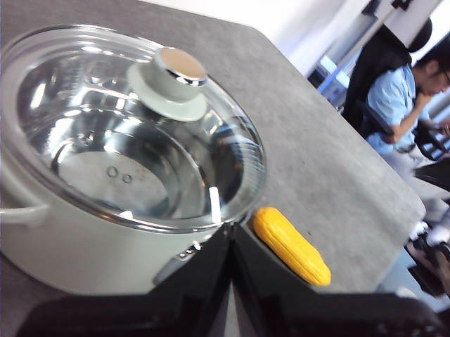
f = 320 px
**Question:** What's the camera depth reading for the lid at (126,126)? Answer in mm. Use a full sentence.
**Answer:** The z-distance from the camera to the lid at (126,126) is 374 millimeters.

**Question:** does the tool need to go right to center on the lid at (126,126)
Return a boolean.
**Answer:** False

